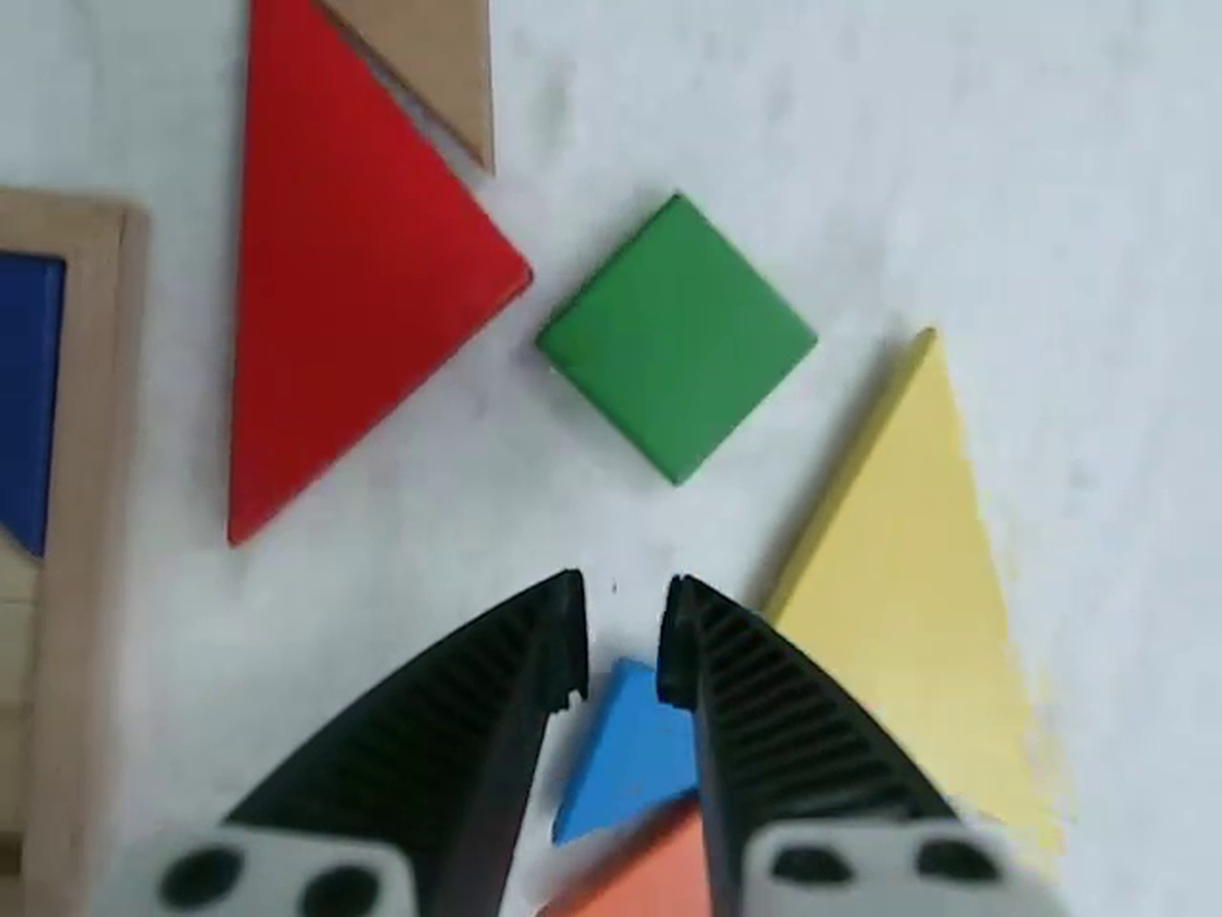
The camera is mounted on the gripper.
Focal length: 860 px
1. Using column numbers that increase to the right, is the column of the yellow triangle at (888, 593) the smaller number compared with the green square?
no
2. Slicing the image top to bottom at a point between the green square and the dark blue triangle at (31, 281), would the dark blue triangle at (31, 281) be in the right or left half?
left
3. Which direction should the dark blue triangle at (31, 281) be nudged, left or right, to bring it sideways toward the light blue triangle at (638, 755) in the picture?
right
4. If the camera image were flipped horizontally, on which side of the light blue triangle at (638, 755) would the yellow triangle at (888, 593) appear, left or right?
left
